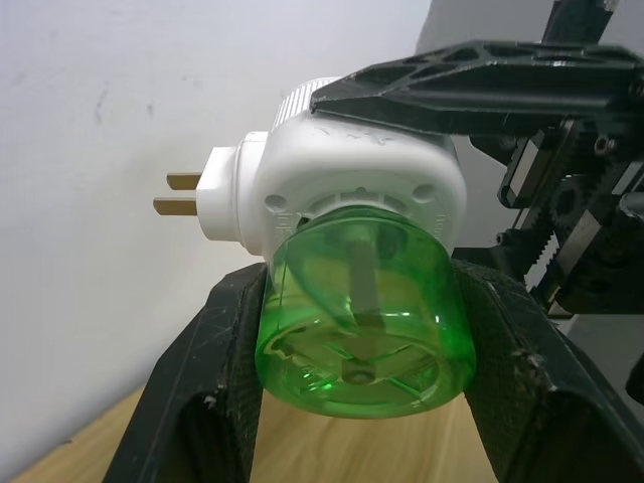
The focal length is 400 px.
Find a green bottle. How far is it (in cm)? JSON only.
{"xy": [365, 337], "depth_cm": 7.0}
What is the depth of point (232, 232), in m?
0.107
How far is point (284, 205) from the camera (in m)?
0.094
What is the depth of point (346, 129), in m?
0.090
